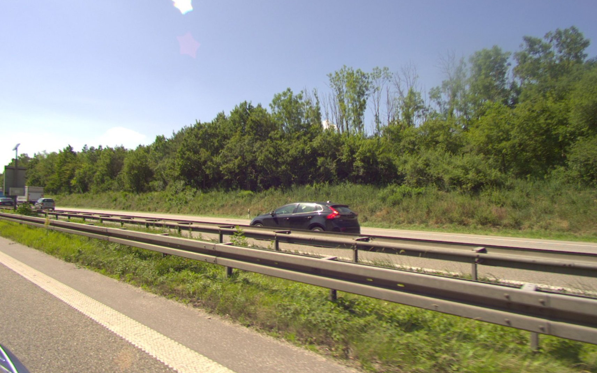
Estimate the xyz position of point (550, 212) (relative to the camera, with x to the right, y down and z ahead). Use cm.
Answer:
(1519, 155, 2169)

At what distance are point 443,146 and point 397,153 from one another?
259 inches

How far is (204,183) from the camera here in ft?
173

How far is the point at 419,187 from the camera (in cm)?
3112

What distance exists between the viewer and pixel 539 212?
71.9 feet

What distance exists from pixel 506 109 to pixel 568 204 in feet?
38.3

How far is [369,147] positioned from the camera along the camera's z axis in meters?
33.5

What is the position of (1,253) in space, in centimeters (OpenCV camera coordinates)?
(-788, 172, 892)

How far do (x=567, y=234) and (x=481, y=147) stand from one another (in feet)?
29.8

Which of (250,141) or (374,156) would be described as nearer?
(374,156)

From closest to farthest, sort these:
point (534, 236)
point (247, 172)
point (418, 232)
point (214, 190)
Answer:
1. point (418, 232)
2. point (534, 236)
3. point (247, 172)
4. point (214, 190)

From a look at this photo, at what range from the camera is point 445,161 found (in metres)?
29.3

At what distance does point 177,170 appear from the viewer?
179 feet

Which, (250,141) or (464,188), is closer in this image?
(464,188)

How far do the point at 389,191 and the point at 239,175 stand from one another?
21633 millimetres

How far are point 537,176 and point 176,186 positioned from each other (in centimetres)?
4544

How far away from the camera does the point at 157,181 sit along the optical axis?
59296mm

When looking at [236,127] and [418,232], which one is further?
[236,127]

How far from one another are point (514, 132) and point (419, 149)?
25.2 ft

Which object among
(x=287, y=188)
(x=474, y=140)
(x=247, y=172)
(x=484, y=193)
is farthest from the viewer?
(x=247, y=172)

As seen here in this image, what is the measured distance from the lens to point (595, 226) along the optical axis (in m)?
19.6

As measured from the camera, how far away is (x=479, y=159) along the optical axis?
26.0 meters

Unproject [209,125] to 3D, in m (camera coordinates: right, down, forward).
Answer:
(-14.29, -9.55, 55.26)
